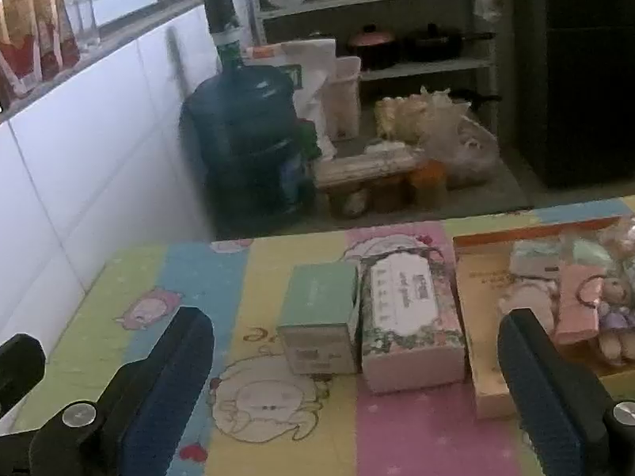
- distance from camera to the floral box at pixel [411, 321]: 40.1 cm
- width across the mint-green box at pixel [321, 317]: 7.0 cm
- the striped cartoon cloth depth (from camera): 32.8 cm
